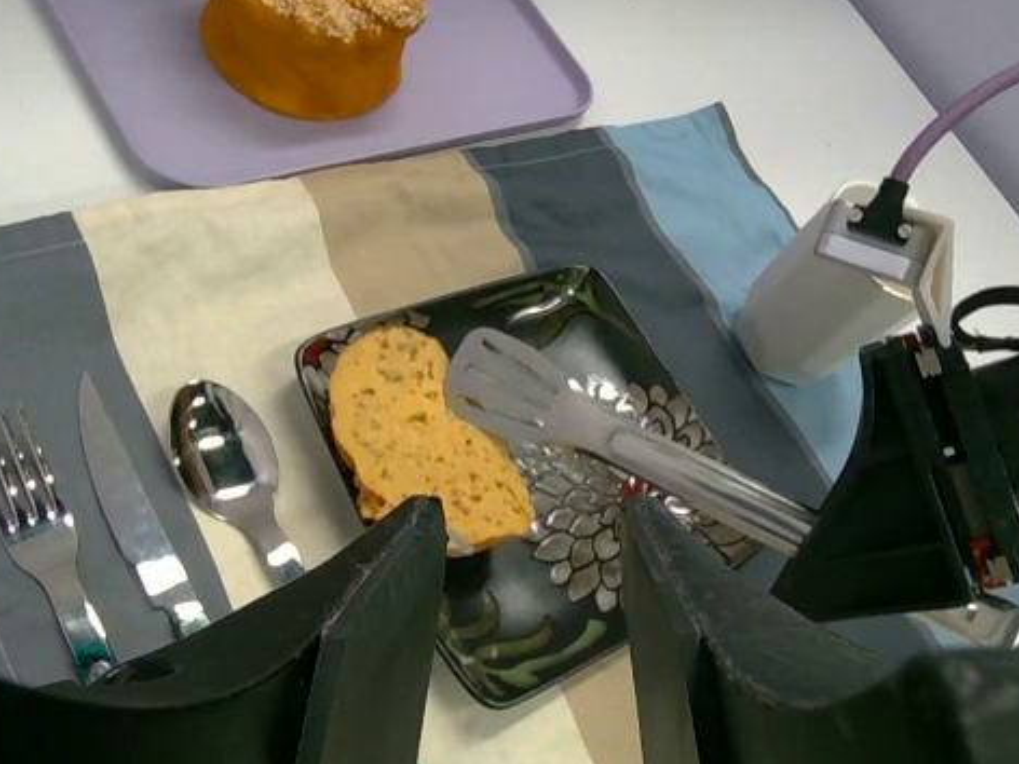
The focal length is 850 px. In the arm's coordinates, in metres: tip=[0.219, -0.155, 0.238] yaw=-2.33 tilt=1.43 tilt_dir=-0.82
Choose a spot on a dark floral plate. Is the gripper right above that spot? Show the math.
Dark floral plate: pixel (534, 609)
Going straight down, the gripper lands at: (328, 731)
Error right in the image ~ 0.084 m
Error up in the image ~ 0.058 m
Image right, in the arm's axes = (cos(yaw), sin(yaw)) = (cos(-2.33), sin(-2.33)) = (-0.688, -0.725)
Image up, in the arm's axes = (-sin(yaw), cos(yaw)) = (0.725, -0.688)
Move = error right * image right + error up * image up = 0.084 * (-0.688, -0.725) + 0.058 * (0.725, -0.688) = (-0.016, -0.101) m
New position = tip + move = (0.219, -0.155) + (-0.016, -0.101) = (0.203, -0.256) m
Length of the move = sqrt((-0.016)**2 + (-0.101)**2) = 0.102 m
Lined up (within 0.02 m)? 0.102 >= 0.02, so no
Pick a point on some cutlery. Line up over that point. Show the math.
Cutlery: pixel (33, 523)
Going straight down, the gripper lands at: (328, 731)
Error right in the image ~ -0.123 m
Error up in the image ~ 0.068 m
Image right, in the arm's axes = (cos(yaw), sin(yaw)) = (cos(-2.33), sin(-2.33)) = (-0.688, -0.725)
Image up, in the arm's axes = (-sin(yaw), cos(yaw)) = (0.725, -0.688)
Move = error right * image right + error up * image up = -0.123 * (-0.688, -0.725) + 0.068 * (0.725, -0.688) = (0.134, 0.042) m
New position = tip + move = (0.219, -0.155) + (0.134, 0.042) = (0.353, -0.113) m
Length of the move = sqrt(0.134**2 + 0.042**2) = 0.140 m
Lined up before moving (within 0.02 m)? 0.140 >= 0.02, so no
